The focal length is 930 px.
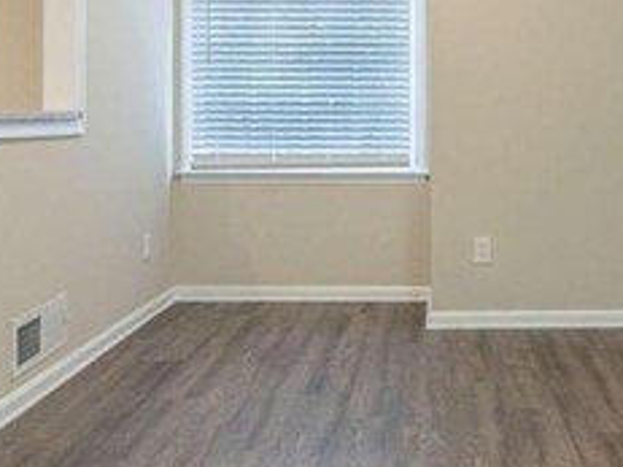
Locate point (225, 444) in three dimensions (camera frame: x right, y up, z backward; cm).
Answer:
(-25, -67, -311)

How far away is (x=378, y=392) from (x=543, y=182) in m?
1.58

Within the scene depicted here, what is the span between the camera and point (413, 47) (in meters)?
5.42

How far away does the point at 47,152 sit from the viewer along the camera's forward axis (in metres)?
3.82

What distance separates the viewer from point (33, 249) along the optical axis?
3.72 metres

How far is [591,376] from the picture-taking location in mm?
3668

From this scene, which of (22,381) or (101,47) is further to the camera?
(101,47)

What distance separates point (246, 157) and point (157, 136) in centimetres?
55

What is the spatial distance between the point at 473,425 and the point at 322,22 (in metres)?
3.07

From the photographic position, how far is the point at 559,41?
4496 mm

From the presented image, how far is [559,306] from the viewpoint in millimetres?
4617

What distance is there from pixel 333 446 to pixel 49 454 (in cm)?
85

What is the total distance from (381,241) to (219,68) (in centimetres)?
137

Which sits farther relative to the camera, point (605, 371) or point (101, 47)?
point (101, 47)

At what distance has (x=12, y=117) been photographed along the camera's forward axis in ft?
11.4

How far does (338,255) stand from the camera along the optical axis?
5.53 metres

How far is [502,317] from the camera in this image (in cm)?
466

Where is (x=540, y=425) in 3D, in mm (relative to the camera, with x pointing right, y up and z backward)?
(779, -655, -3092)

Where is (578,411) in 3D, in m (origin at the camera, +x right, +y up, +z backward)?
(0.95, -0.64, -3.21)

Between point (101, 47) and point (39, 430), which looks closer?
point (39, 430)

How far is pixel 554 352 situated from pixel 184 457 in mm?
1842
